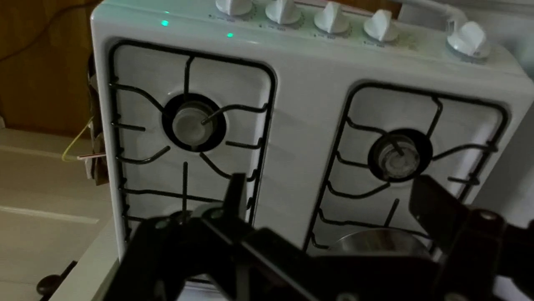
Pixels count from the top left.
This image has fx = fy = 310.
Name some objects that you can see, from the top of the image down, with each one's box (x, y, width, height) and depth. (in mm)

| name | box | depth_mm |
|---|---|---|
| white gas stove | [91, 0, 443, 254] | 439 |
| metal pot | [329, 228, 101, 30] | 513 |

